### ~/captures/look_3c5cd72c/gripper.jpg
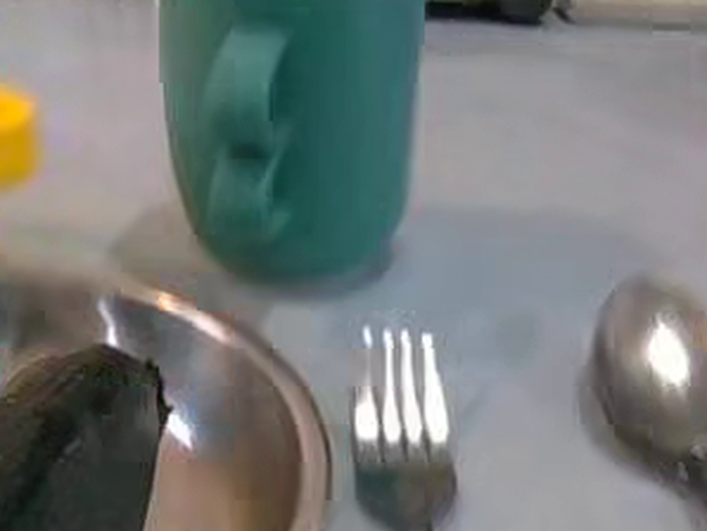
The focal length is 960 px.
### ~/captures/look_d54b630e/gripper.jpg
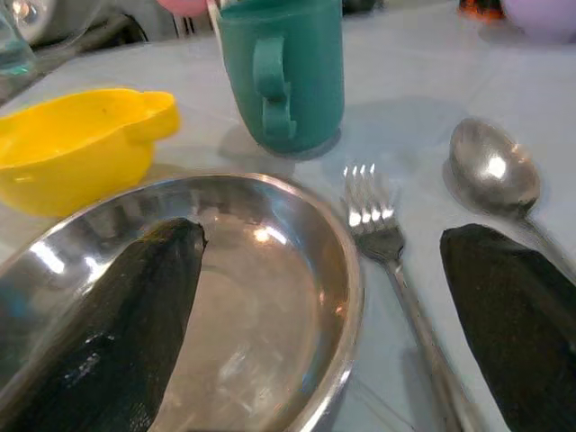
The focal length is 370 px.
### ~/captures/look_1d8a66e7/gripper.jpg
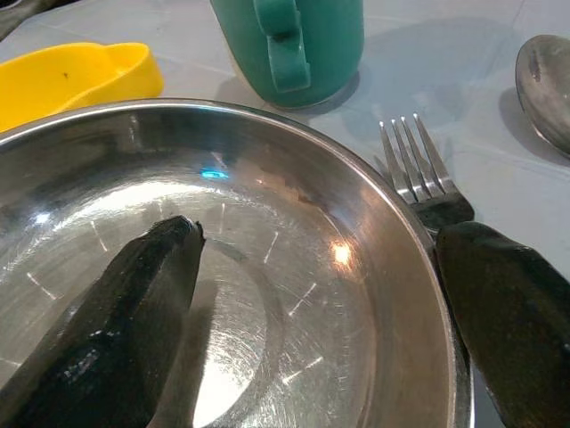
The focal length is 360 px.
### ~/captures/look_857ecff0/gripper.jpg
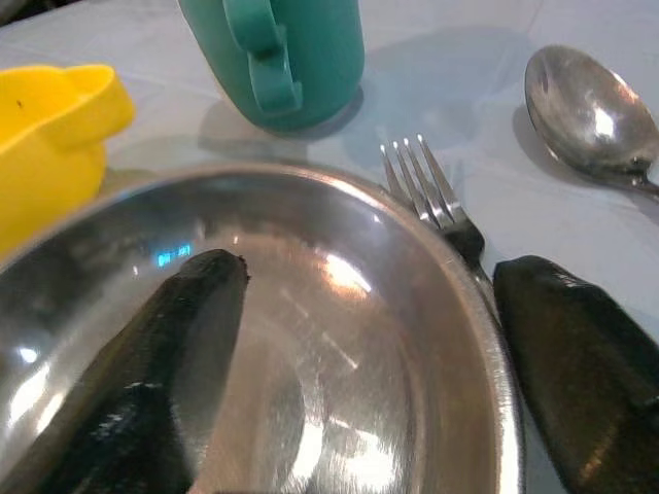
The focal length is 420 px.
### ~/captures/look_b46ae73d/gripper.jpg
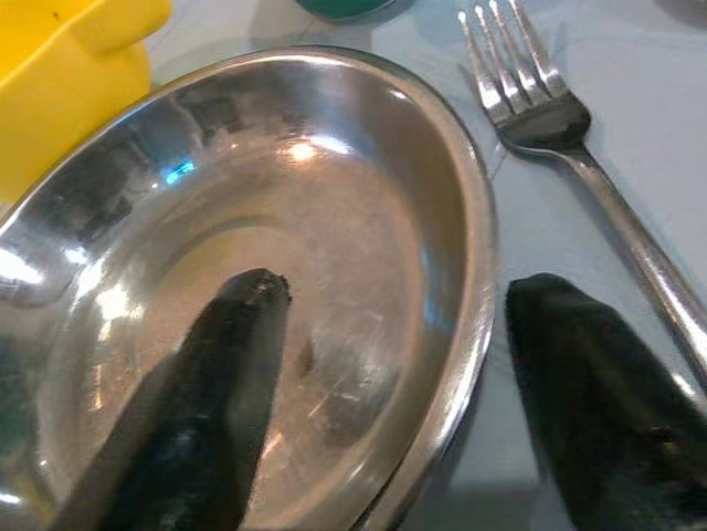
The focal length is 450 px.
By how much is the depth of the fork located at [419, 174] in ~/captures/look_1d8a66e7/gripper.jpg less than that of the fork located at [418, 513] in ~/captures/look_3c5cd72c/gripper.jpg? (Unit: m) 0.06
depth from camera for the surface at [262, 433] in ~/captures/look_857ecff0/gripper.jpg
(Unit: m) 0.12
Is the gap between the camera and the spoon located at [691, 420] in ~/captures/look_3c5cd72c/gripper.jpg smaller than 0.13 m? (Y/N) N
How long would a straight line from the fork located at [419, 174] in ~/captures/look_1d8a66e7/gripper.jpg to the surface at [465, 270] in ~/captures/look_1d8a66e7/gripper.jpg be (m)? 0.07
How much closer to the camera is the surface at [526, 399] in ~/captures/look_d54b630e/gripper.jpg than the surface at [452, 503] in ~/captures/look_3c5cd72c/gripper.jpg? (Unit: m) 0.15
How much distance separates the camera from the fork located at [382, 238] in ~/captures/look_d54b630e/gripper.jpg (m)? 0.18
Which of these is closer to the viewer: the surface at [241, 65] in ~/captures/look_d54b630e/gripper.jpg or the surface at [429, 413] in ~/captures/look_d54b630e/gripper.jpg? surface at [429, 413] in ~/captures/look_d54b630e/gripper.jpg
